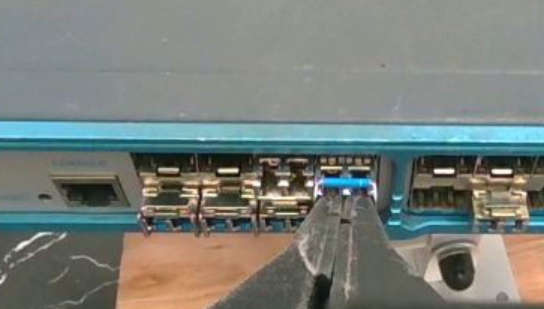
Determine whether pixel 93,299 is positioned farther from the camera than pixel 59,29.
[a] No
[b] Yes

b

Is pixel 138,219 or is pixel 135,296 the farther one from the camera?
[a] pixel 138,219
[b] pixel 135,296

b

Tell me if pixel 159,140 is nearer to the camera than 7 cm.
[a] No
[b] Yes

a

